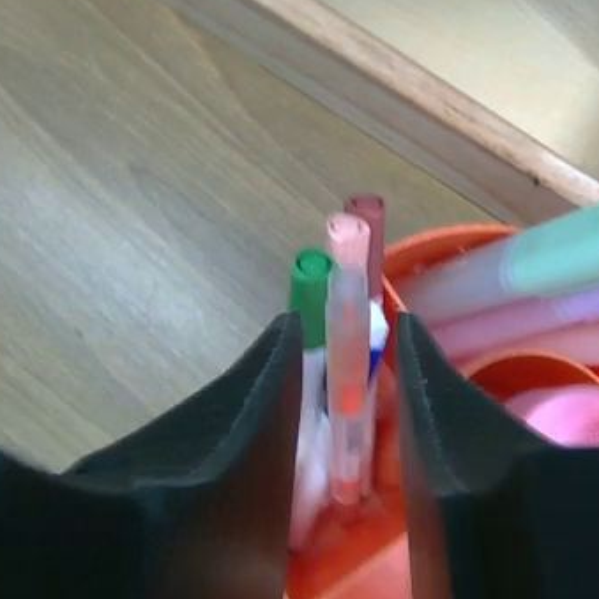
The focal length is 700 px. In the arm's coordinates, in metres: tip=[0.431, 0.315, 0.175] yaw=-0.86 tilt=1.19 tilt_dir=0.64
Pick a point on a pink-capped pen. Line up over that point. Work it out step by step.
Pink-capped pen: pixel (347, 341)
Where the gripper would land: (328, 360)
Gap right in the picture ≈ 0.005 m
Gap up in the picture ≈ 0.004 m
Picture right, in the arm's axes = (cos(yaw), sin(yaw)) = (cos(-0.86), sin(-0.86)) = (0.652, -0.758)
Picture up, in the arm's axes = (-sin(yaw), cos(yaw)) = (0.758, 0.652)
Move = gap right * picture right + gap up * picture up = 0.005 * (0.652, -0.758) + 0.004 * (0.758, 0.652) = (0.006, -0.001) m
New position = tip + move = (0.431, 0.315) + (0.006, -0.001) = (0.437, 0.314) m
Distance to move = sqrt(0.006^2 + (-0.001)^2) = 0.006 m
Lined up before the move (within 0.02 m)? 0.006 < 0.02, so yes
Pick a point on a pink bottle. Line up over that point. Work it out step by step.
Pink bottle: pixel (591, 416)
Where the gripper would land: (328, 360)
Gap right in the picture ≈ 0.054 m
Gap up in the picture ≈ -0.019 m
Picture right, in the arm's axes = (cos(yaw), sin(yaw)) = (cos(-0.86), sin(-0.86)) = (0.652, -0.758)
Picture up, in the arm's axes = (-sin(yaw), cos(yaw)) = (0.758, 0.652)
Move = gap right * picture right + gap up * picture up = 0.054 * (0.652, -0.758) + (-0.019) * (0.758, 0.652) = (0.021, -0.053) m
New position = tip + move = (0.431, 0.315) + (0.021, -0.053) = (0.452, 0.262) m
Distance to move = sqrt(0.021^2 + (-0.053)^2) = 0.057 m
Lined up before the move (within 0.02 m)? 0.057 >= 0.02, so no
